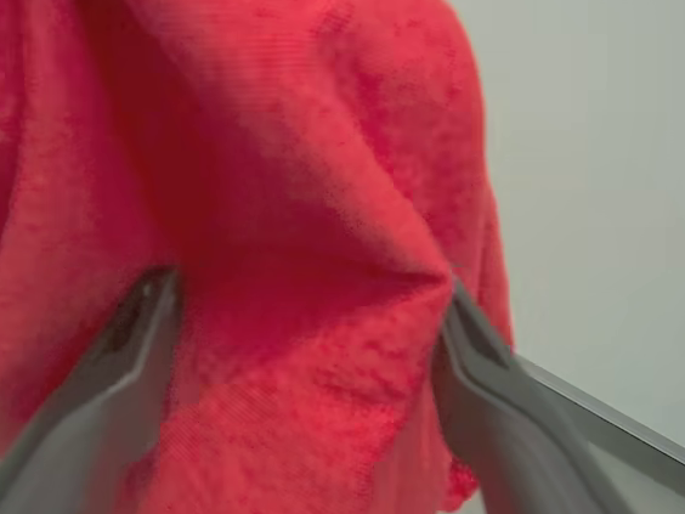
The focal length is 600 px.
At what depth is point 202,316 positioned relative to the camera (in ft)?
0.340

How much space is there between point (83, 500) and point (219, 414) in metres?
0.034

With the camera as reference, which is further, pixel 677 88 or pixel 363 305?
pixel 677 88

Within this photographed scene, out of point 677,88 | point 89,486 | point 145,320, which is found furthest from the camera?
point 677,88

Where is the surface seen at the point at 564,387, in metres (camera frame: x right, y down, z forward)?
(0.248, 0.146, 0.710)

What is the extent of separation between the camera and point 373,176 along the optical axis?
3.42 inches

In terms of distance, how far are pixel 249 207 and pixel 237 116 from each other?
0.018 metres

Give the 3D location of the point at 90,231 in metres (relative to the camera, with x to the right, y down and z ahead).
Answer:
(-0.038, -0.004, 0.087)

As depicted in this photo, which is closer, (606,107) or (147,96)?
(147,96)

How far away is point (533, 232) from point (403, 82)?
1.992 ft

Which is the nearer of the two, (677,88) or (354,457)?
(354,457)

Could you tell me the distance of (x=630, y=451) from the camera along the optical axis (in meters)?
0.718

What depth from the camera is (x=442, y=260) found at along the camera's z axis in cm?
9.7

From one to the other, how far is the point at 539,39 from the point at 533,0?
36 mm

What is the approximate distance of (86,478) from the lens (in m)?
0.069

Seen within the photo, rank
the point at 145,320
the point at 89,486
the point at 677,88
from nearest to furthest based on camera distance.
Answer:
1. the point at 89,486
2. the point at 145,320
3. the point at 677,88

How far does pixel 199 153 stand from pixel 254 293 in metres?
0.028

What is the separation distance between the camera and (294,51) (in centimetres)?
7.5

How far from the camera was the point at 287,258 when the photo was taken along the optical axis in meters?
0.098

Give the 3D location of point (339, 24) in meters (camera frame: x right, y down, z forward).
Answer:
(0.000, -0.031, 0.078)

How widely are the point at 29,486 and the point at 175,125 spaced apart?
1.97 inches

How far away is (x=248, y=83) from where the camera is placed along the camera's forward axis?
0.074 m

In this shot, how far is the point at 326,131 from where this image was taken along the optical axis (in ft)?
0.263
